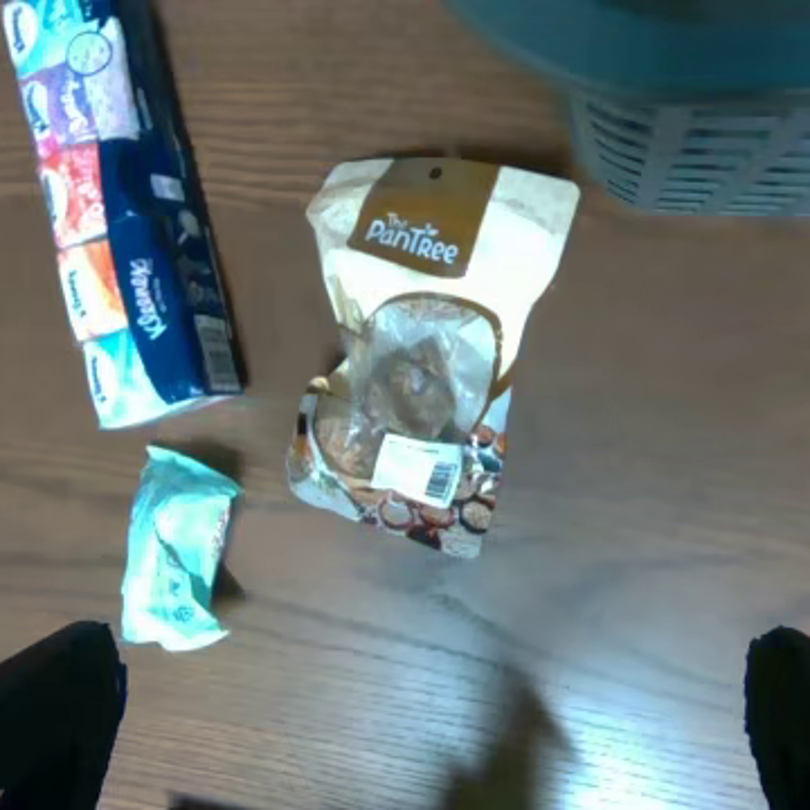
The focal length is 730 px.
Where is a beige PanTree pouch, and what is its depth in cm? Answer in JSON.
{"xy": [442, 228], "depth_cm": 39.0}
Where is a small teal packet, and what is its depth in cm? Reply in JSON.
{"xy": [187, 493], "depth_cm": 42.4}
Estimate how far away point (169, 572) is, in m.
0.428
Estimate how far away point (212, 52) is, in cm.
46.8
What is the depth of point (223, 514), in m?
0.437
